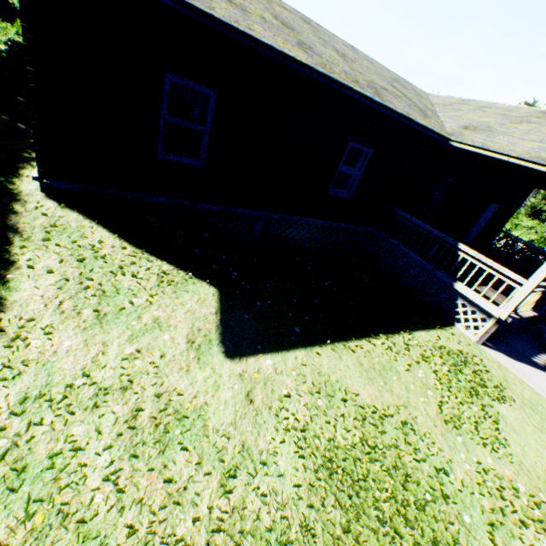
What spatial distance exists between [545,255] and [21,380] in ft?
65.3

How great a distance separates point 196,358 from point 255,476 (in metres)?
1.76

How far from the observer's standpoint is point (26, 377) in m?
3.20

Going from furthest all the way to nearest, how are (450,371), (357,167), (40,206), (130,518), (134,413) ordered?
(357,167), (450,371), (40,206), (134,413), (130,518)

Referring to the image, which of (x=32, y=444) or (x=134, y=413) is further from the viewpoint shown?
(x=134, y=413)

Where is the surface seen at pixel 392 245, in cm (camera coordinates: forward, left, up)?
(1000, -436, 102)

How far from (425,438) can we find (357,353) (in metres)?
1.73

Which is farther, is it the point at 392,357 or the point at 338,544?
the point at 392,357

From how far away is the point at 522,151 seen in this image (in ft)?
22.2

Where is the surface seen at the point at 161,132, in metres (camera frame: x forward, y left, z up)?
(5.78, 2.36, 2.97)

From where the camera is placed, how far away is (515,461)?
4637 millimetres

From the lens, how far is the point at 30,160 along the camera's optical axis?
6.31 m

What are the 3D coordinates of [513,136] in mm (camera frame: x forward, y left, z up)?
(7730, -6800, 3853)

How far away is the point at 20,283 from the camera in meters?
4.07

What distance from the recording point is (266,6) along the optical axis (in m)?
7.13

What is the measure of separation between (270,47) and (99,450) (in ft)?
20.5

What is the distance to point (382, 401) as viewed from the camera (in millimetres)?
4809

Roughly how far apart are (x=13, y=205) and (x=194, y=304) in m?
3.78

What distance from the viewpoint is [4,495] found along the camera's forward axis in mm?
2447

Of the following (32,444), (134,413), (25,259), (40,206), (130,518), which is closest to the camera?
(130,518)

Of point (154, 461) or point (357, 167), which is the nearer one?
point (154, 461)

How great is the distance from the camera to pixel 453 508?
3635 millimetres

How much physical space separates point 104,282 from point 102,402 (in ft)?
6.89
